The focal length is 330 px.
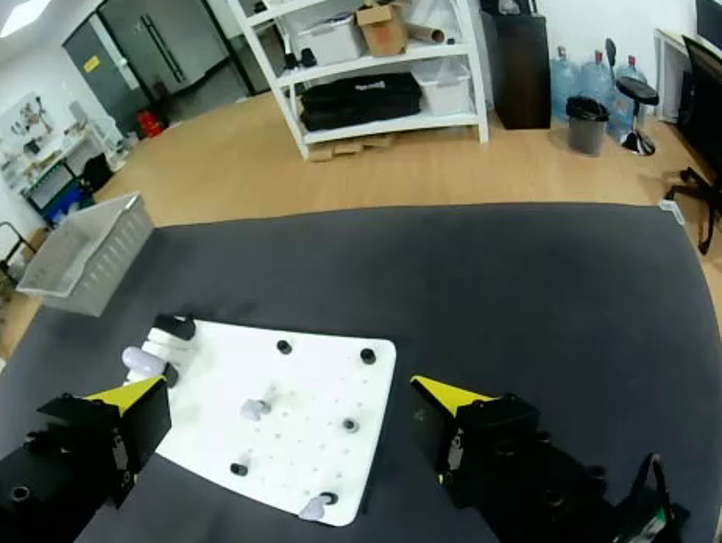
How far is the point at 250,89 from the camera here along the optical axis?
3.323 m

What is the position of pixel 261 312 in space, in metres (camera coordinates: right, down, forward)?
(-0.107, 0.045, 0.345)

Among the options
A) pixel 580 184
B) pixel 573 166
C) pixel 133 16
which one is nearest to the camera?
pixel 580 184

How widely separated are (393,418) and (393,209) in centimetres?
24.8

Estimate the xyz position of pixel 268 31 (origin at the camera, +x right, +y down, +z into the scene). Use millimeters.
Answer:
(-815, -2447, 2618)

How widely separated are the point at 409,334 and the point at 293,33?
2.109 meters

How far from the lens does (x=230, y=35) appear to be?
2778 mm

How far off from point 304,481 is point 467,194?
1494 mm

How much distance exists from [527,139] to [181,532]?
6.983 ft

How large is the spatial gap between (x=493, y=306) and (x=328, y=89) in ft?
6.512

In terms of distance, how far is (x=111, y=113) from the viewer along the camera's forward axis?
326.2 centimetres

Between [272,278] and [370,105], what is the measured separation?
1741 mm

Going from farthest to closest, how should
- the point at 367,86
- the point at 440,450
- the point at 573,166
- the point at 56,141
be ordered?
the point at 56,141 > the point at 367,86 > the point at 573,166 > the point at 440,450

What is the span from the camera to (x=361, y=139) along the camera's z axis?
197.6cm

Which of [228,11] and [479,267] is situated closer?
[479,267]

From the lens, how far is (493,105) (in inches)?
74.90

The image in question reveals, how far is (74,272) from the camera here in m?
0.544

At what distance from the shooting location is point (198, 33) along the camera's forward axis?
2.721 m

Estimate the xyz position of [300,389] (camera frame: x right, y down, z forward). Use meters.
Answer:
(-0.051, 0.103, 0.273)

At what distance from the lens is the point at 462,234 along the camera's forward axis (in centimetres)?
35.0

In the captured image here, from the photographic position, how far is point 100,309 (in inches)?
16.26

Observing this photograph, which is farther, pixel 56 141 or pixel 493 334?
pixel 56 141
